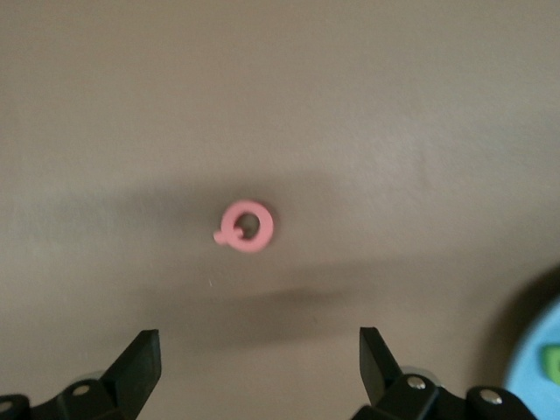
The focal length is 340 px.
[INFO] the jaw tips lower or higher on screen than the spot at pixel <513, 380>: higher
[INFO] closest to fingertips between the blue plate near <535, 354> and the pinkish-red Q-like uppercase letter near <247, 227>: the pinkish-red Q-like uppercase letter
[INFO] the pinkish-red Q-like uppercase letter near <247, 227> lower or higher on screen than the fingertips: higher
